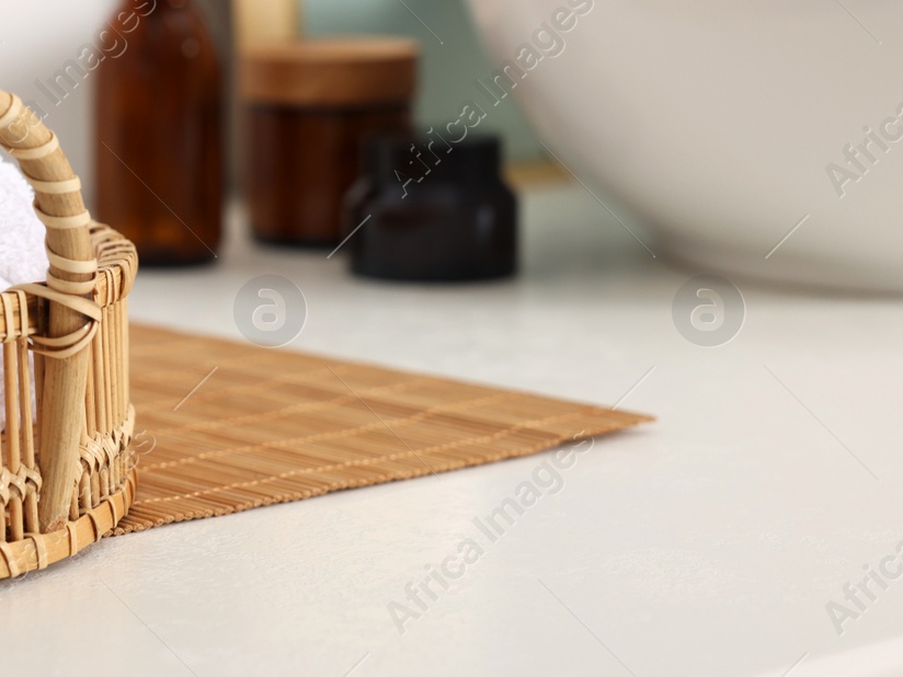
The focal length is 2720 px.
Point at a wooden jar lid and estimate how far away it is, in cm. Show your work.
Pixel: (331, 71)
Opposite edges: (241, 77), (415, 68)
Apparent size = √((415 - 241)² + (77 - 68)²) = 174 px
True size ≈ 7.0 cm
Distance = focal length · true size / apparent size = 2720 · 7.0 / 174 = 109.4 cm
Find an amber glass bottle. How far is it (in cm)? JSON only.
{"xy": [159, 95], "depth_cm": 106.4}
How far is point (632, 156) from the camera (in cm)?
98.9
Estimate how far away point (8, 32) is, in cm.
111.6
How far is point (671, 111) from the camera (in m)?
0.962
